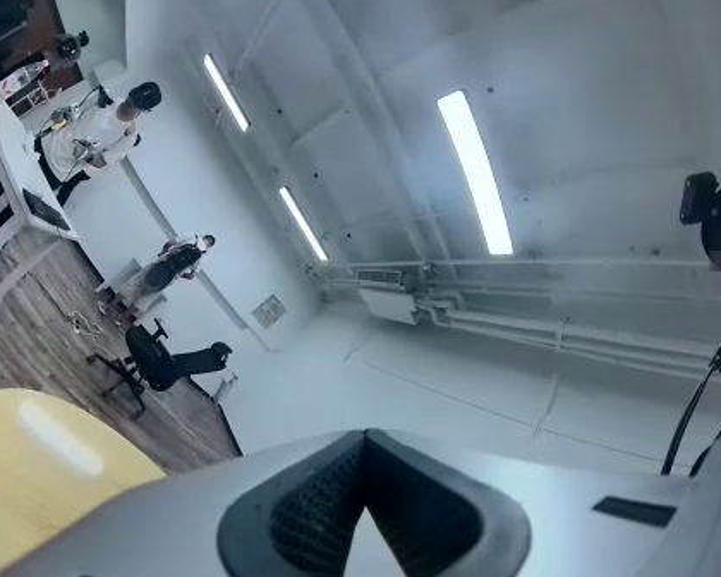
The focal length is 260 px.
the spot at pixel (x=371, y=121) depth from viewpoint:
253 cm.
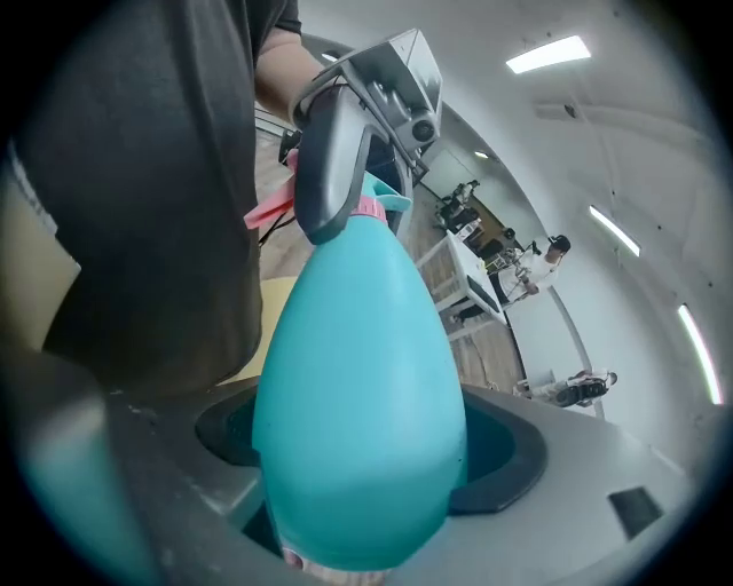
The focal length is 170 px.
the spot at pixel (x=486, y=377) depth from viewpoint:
206 cm.
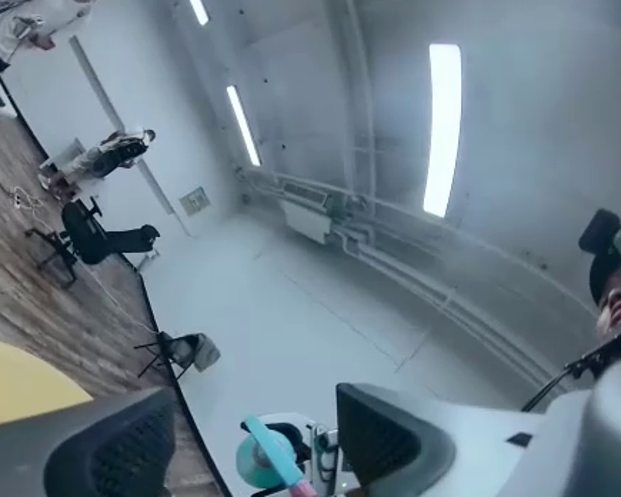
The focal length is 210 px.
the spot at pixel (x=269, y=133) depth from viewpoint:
358 cm.
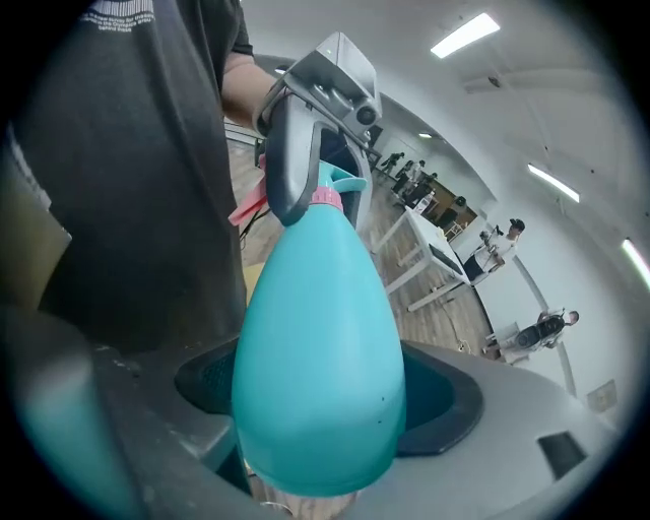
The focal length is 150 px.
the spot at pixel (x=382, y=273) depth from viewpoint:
197 cm.
